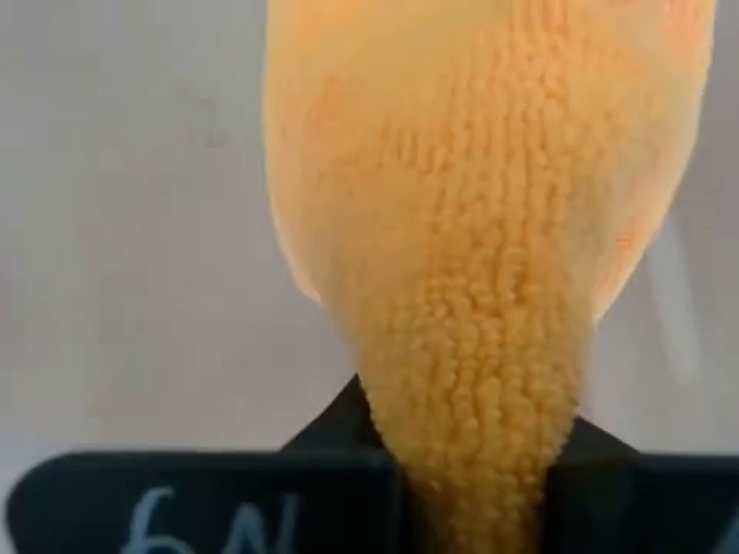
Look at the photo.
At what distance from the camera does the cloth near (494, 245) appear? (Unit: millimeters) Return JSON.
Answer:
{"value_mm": 64}
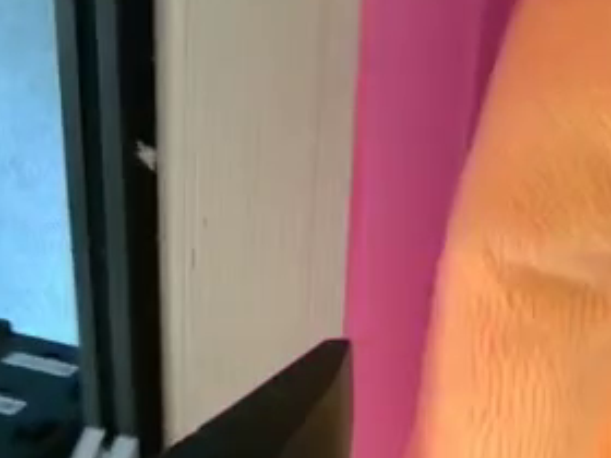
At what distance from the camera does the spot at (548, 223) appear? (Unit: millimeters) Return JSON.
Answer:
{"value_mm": 116}
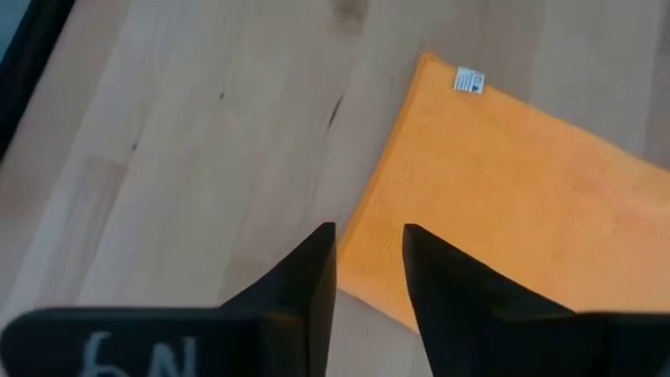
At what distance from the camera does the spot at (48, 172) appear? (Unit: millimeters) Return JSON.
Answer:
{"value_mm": 241}
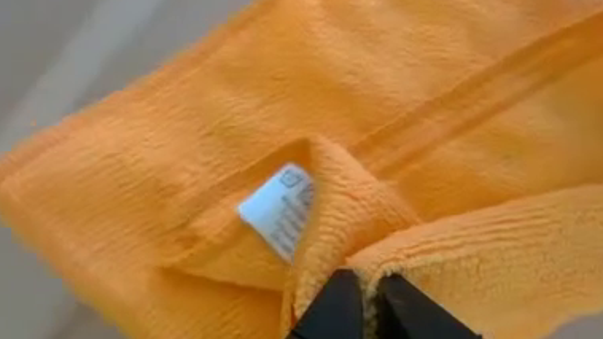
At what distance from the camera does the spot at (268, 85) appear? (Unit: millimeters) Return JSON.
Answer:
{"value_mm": 154}
